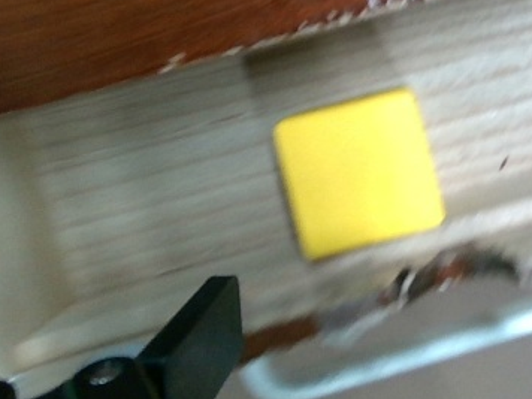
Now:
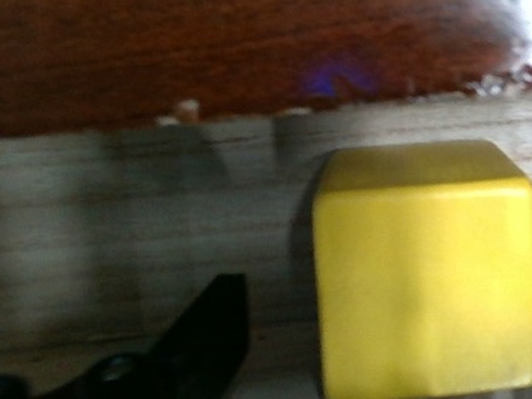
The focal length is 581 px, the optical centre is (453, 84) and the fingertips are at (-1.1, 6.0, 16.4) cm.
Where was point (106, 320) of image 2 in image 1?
[169, 257]
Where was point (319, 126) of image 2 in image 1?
[285, 97]
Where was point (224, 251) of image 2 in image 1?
[236, 197]
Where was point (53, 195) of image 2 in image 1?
[117, 177]
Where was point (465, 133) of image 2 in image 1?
[388, 83]
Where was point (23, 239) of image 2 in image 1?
[104, 211]
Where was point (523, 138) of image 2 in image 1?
[430, 79]
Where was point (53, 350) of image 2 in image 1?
[135, 286]
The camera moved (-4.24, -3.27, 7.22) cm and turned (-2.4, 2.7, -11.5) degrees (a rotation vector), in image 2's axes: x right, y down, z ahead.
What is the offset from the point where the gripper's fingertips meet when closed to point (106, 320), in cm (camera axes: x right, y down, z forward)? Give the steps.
Same point in image 1: (169, 257)
Lens distortion: small
Without the rotation = (169, 257) rotated by (2.4, -2.7, 11.5) degrees = (110, 172)
Parallax in y = 172 − 320 = -148 px
Pixels from centre = 172 − 84 = 88 px
Depth = (focal length × move down − pixels from centre × move ahead) / parallax = (581 × (-3.27) − 88 × 7.22) / (-148) = (-1899.87 − 635.36) / (-148) = -2535.23 / (-148) = 17.1 cm
Right of the camera ≈ -10.3 cm
Down from the camera ≈ 7.1 cm
Offset = (right, down, depth) − fingertips = (-10.3, 7.1, 17.1) − (-1.1, 6.0, 16.4) = (-9.2, 1.1, 0.7) cm
Would closing now pinch that exact spot? no
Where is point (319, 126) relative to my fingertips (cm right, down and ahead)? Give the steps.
Same point in image 1: (285, 97)
Lens distortion: small
Without the rotation = (285, 97) rotated by (2.4, -2.7, 11.5) degrees = (258, 36)
Parallax in y = 36 − 126 = -90 px
Pixels from centre = 36 − 84 = -48 px
Depth = (focal length × move down − pixels from centre × move ahead) / parallax = (581 × (-3.27) − (-48) × 7.22) / (-90) = (-1899.87 − (-346.56)) / (-90) = -1553.31 / (-90) = 17.3 cm
Right of the camera = (x − centre x) × depth / focal length = (319 − 453) × 17.3 / 581 = -4.0 cm
Down from the camera = (y − centre y) × depth / focal length = (126 − 84) × 17.3 / 581 = 1.3 cm
Offset = (right, down, depth) − fingertips = (-4.0, 1.3, 17.3) − (-1.1, 6.0, 16.4) = (-2.9, -4.7, 0.9) cm
Would closing now pinch that exact spot? no
